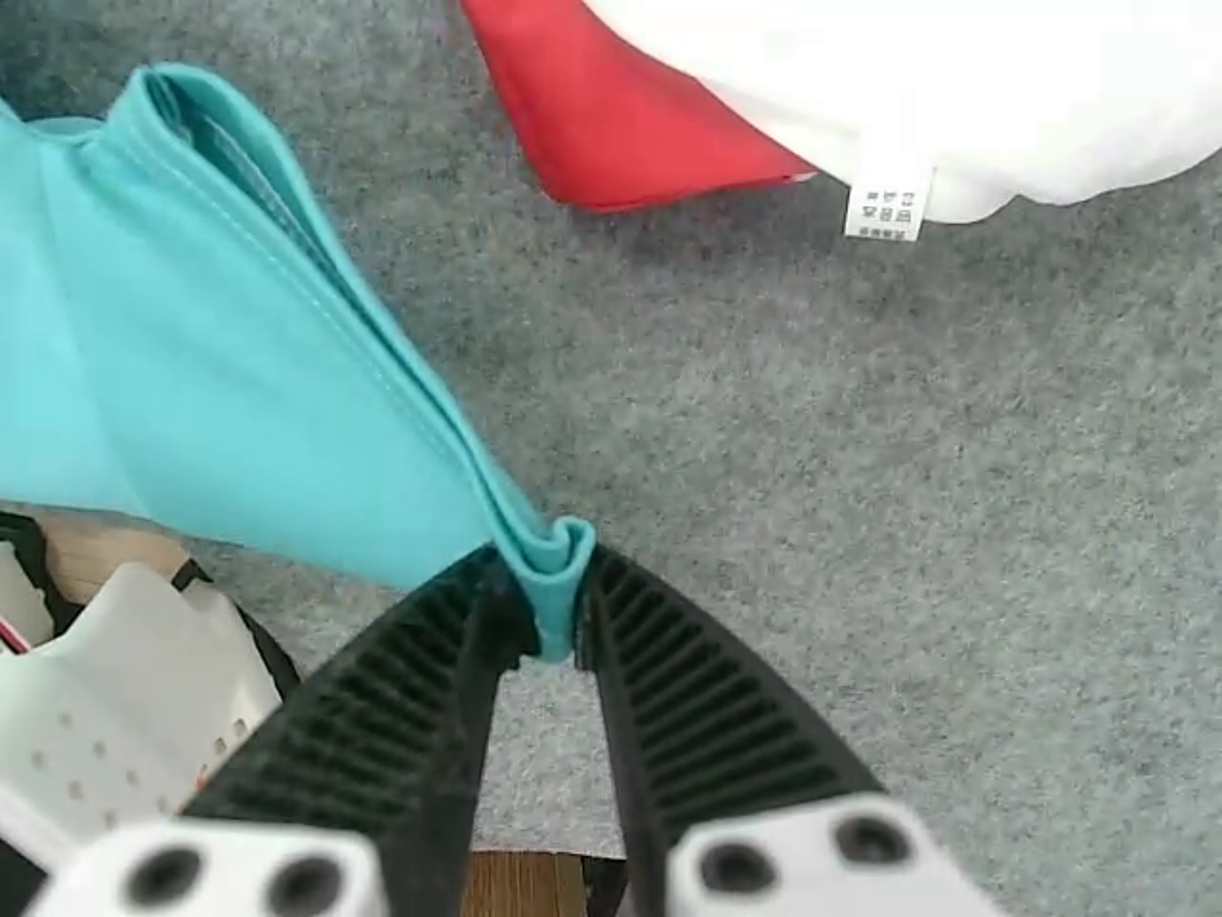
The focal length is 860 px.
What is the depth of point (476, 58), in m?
0.195
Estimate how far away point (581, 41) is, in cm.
16.4
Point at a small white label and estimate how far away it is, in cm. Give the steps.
Position in the image: (888, 195)
Edges: (883, 240), (894, 153)
Apparent size = sqrt((894 - 883)**2 + (240 - 153)**2) = 88 px
Actual size ~ 1.6 cm
Distance = focal length * actual size / apparent size = 860 * 1.6 / 88 = 15.6 cm
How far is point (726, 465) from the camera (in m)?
0.240
